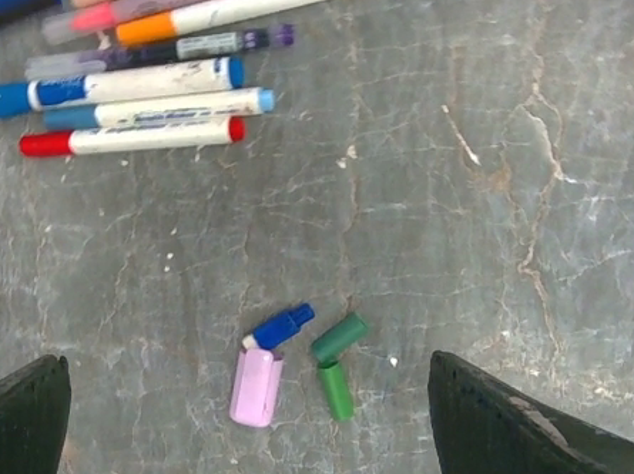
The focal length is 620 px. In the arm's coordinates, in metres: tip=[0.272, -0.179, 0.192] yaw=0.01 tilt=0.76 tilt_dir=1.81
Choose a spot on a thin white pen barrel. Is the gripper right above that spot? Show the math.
Thin white pen barrel: pixel (205, 133)
Where the gripper would land: (321, 278)
Error right in the picture ≈ -0.058 m
Error up in the picture ≈ 0.075 m
Picture right, in the arm's axes = (cos(yaw), sin(yaw)) = (cos(0.01), sin(0.01)) = (1.000, 0.010)
Picture up, in the arm's axes = (-sin(yaw), cos(yaw)) = (-0.010, 1.000)
Move = error right × picture right + error up × picture up = -0.058 × (1.000, 0.010) + 0.075 × (-0.010, 1.000) = (-0.059, 0.074) m
New position = tip + move = (0.272, -0.179) + (-0.059, 0.074) = (0.213, -0.105) m
Length of the move = √((-0.059)² + 0.074²) = 0.095 m
Lined up (within 0.02 m)? 0.095 ≥ 0.02, so no
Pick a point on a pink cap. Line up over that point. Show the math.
Pink cap: pixel (260, 367)
Where the gripper would land: (321, 278)
Error right in the picture ≈ -0.030 m
Error up in the picture ≈ -0.045 m
Picture right, in the arm's axes = (cos(yaw), sin(yaw)) = (cos(0.01), sin(0.01)) = (1.000, 0.010)
Picture up, in the arm's axes = (-sin(yaw), cos(yaw)) = (-0.010, 1.000)
Move = error right × picture right + error up × picture up = -0.030 × (1.000, 0.010) + (-0.045) × (-0.010, 1.000) = (-0.030, -0.045) m
New position = tip + move = (0.272, -0.179) + (-0.030, -0.045) = (0.242, -0.224) m
Length of the move = √((-0.030)² + (-0.045)²) = 0.054 m
Lined up before the move (within 0.02 m)? 0.054 ≥ 0.02, so no
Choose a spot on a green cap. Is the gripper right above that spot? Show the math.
Green cap: pixel (331, 370)
Where the gripper would land: (321, 278)
Error right in the picture ≈ 0.007 m
Error up in the picture ≈ -0.047 m
Picture right, in the arm's axes = (cos(yaw), sin(yaw)) = (cos(0.01), sin(0.01)) = (1.000, 0.010)
Picture up, in the arm's axes = (-sin(yaw), cos(yaw)) = (-0.010, 1.000)
Move = error right × picture right + error up × picture up = 0.007 × (1.000, 0.010) + (-0.047) × (-0.010, 1.000) = (0.007, -0.047) m
New position = tip + move = (0.272, -0.179) + (0.007, -0.047) = (0.279, -0.226) m
Length of the move = √(0.007² + (-0.047)²) = 0.048 m
Lined up (within 0.02 m)? 0.048 ≥ 0.02, so no
